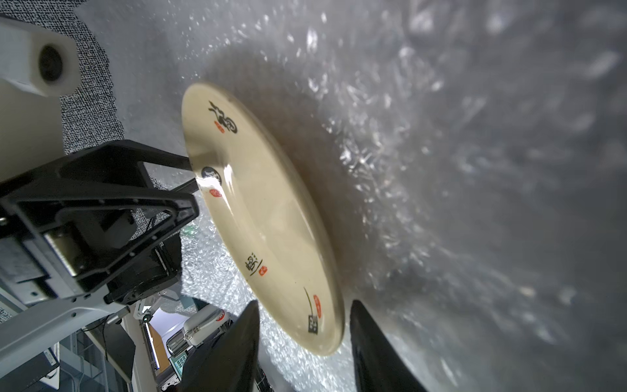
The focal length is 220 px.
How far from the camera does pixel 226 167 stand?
0.147 m

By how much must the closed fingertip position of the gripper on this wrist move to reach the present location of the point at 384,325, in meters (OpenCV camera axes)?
(0.035, 0.006, 0.003)

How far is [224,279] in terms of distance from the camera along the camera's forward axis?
0.853 feet

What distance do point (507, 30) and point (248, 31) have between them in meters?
0.088

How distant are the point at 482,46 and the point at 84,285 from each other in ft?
0.688

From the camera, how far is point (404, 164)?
0.063 meters

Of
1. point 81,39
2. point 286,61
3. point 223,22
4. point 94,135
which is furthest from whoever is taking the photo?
point 94,135

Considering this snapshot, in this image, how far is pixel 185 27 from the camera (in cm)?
13.7

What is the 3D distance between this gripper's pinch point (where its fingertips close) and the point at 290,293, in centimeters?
4.3

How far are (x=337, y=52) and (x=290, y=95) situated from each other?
2.7cm

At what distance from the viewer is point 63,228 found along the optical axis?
12.3 cm

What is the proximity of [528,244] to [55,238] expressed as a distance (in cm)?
20.0

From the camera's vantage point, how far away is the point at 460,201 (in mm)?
55

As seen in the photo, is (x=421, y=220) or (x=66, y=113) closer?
(x=421, y=220)

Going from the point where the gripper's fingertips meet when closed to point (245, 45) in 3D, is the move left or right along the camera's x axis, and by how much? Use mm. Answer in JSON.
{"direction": "left", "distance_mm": 27}

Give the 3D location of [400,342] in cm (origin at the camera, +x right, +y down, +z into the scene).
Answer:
(4.1, 6.1, 9.4)

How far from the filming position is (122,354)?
849 millimetres

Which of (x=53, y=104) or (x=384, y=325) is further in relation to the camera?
(x=53, y=104)

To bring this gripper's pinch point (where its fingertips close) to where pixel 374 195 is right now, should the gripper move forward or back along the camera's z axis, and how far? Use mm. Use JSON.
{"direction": "back", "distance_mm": 20}

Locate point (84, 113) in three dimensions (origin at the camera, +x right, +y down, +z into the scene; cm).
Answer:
(-48.5, -15.7, 48.0)

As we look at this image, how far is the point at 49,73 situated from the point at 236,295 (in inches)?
8.70

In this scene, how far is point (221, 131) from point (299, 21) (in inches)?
2.58

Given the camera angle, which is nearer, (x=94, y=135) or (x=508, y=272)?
(x=508, y=272)

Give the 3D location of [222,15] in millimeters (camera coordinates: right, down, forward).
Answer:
(-39, -76, 103)

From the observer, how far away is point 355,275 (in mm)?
100

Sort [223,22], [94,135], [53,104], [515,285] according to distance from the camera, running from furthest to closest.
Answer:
[94,135], [53,104], [223,22], [515,285]

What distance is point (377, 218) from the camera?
78 millimetres
